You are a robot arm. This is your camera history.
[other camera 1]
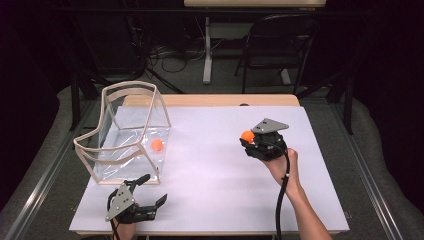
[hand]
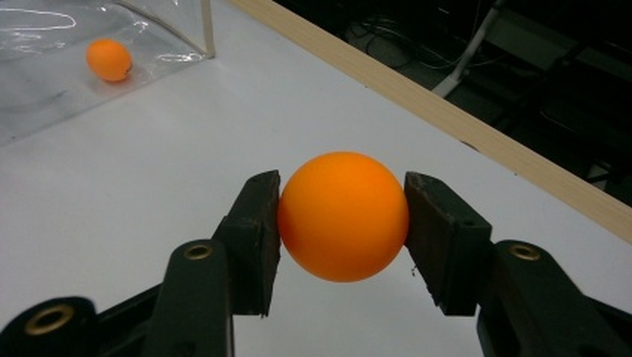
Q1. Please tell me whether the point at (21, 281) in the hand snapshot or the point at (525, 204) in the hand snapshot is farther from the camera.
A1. The point at (525, 204) in the hand snapshot

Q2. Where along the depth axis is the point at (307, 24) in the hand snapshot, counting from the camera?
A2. 51.6 centimeters

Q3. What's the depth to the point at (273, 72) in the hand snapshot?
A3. 39.5 centimeters

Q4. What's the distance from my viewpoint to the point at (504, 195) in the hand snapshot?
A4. 33.5 centimeters

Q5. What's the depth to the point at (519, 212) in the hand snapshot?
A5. 32.5 centimeters

